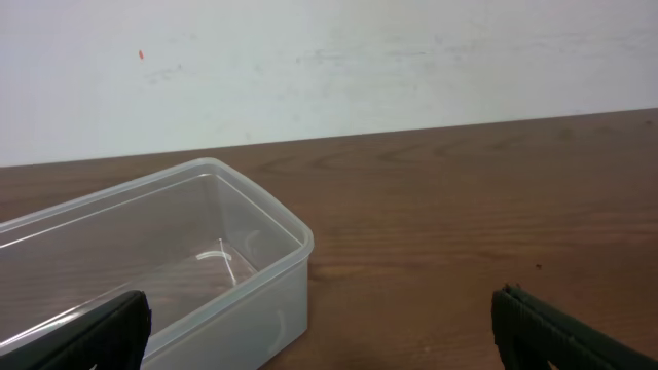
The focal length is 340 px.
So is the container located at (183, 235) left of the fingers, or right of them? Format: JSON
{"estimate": "left"}

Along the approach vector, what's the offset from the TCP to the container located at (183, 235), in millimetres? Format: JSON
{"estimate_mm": 223}

